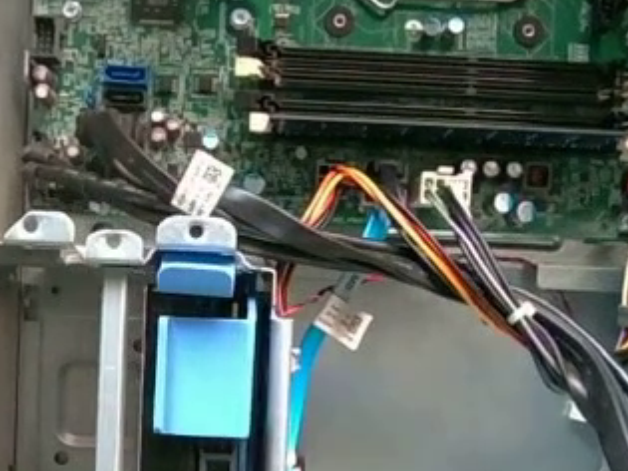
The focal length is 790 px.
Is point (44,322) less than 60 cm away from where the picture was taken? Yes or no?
Yes.
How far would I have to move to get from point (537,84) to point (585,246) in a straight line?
~6.9 cm.
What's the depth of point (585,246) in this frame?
~33.4 cm.
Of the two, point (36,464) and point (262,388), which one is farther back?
Point (36,464).
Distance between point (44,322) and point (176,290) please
~17.2 cm.
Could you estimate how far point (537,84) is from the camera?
~31.9 cm.
